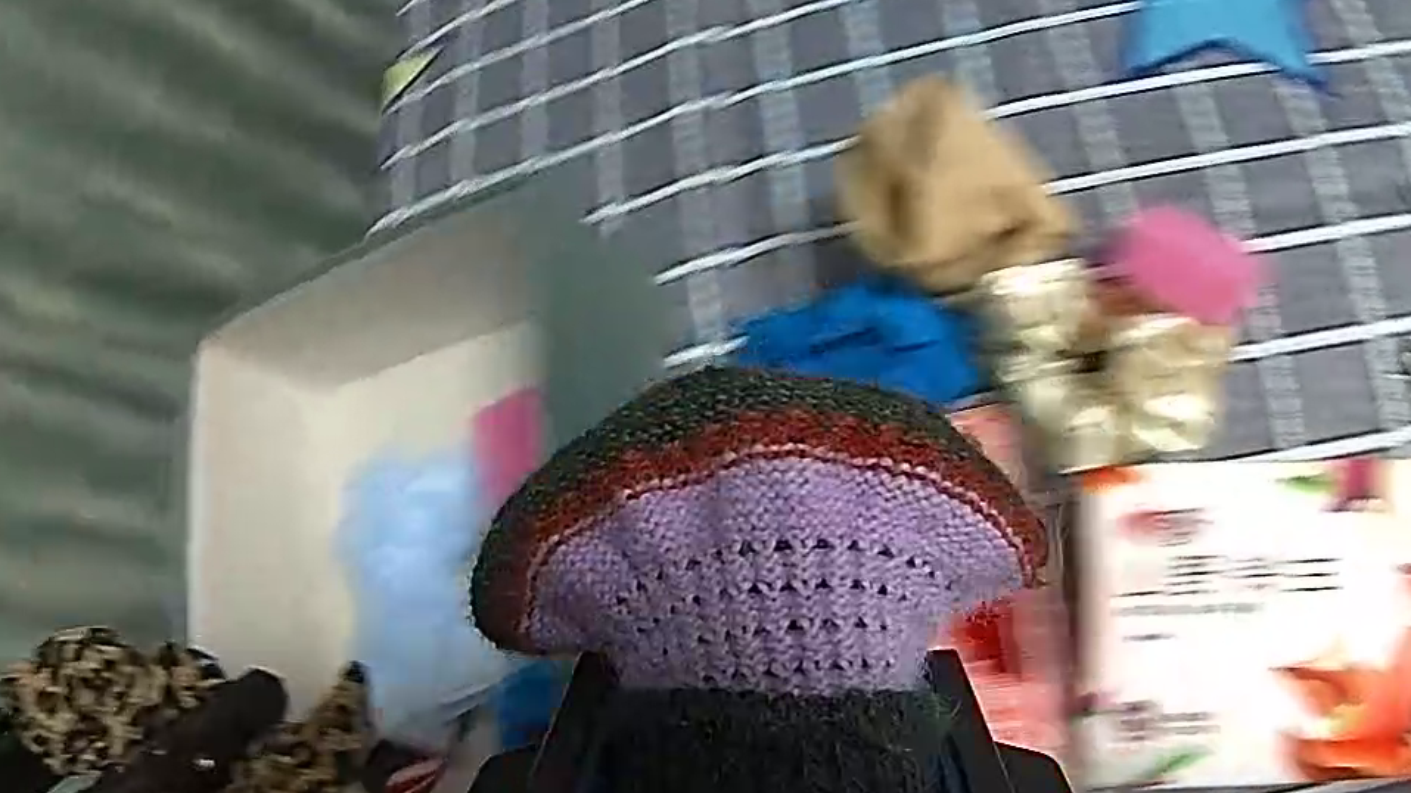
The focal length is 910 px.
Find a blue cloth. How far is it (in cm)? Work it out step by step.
Position in the image: (873, 329)
Edge pixels: (771, 312), (974, 356)
Apparent span = sqrt((974 - 771)^2 + (356 - 312)^2) = 208 px
Real span: about 7.2 cm
Distance from the camera = focal length * real span / apparent span = 910 * 7.2 / 208 = 31.5 cm
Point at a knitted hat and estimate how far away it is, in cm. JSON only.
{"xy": [765, 549], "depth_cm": 9.5}
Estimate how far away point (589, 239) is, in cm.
31.6
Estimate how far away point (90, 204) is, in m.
0.672
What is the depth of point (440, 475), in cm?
36.2
